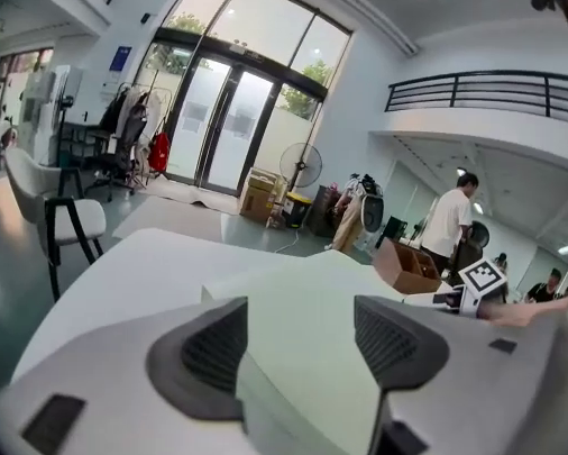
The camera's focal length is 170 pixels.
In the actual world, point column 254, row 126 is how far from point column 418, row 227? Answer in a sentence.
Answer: The distance is about 5.33 m.
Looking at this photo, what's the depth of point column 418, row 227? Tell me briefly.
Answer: About 4.31 m.
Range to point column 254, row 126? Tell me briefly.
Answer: Estimated at 2.76 m.
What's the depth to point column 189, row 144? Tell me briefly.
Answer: Looks like 2.61 m.
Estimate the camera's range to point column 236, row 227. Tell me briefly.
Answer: 2.16 m, roughly.
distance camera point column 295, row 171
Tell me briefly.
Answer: Roughly 3.00 m from the viewpoint.
